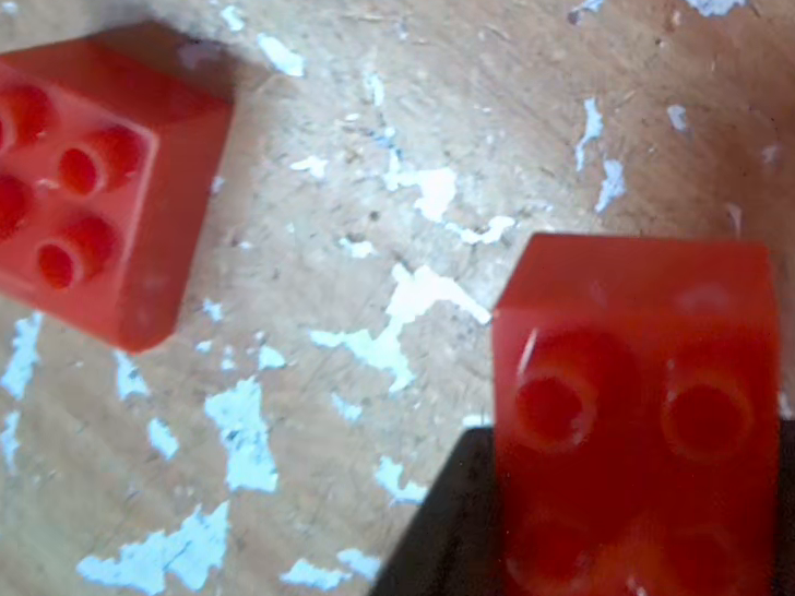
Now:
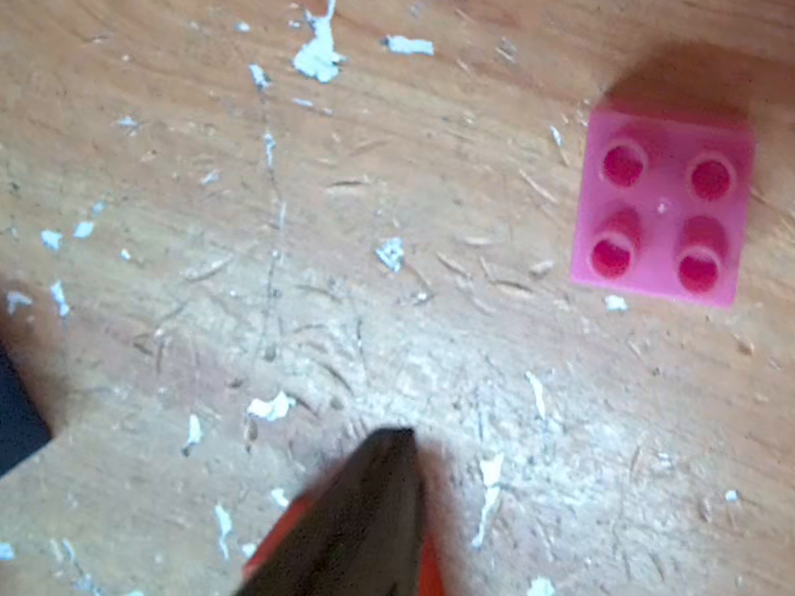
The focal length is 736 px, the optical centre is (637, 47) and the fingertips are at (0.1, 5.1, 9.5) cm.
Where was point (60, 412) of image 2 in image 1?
out of view
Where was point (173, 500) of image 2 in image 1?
[532, 74]
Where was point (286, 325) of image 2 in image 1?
out of view
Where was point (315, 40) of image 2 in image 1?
out of view
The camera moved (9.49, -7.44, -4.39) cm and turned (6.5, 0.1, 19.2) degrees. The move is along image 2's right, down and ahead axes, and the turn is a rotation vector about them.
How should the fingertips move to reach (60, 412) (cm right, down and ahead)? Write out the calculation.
Match in image 1: out of view, so can't triangulate
Estimated depth ≈ 17.2 cm
Right of the camera ≈ -13.5 cm
Down from the camera ≈ 8.0 cm
From the fingertips = (right, down, depth) - fingertips = (-13.5, 8.0, 17.2) - (0.1, 5.1, 9.5) = (-13.6, 2.9, 7.7) cm
If I closed now, would that point be between the fingertips? no
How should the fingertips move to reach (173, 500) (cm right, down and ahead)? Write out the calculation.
Match in image 1: (532, 74)
Lens distortion: small
Without the rotation = (532, 74) rotated by (-6.5, -0.1, -19.2) degrees = (558, 191)
Parallax in x = 558 - 173 = 385 px
Pixels from centre = 558 - 637 = -79 px
Depth = (focal length × move right - pixels from centre × move ahead) / parallax = (736 × 9.49 - (-79) × (-4.39)) / 385 = (6984.64 - 346.81) / 385 = 6637.83 / 385 = 17.2 cm
Right of the camera ≈ -10.9 cm
Down from the camera ≈ 9.9 cm
From the fingertips = (right, down, depth) - fingertips = (-10.9, 9.9, 17.2) - (0.1, 5.1, 9.5) = (-11.0, 4.8, 7.7) cm
If I closed now, would that point be between the fingertips? no
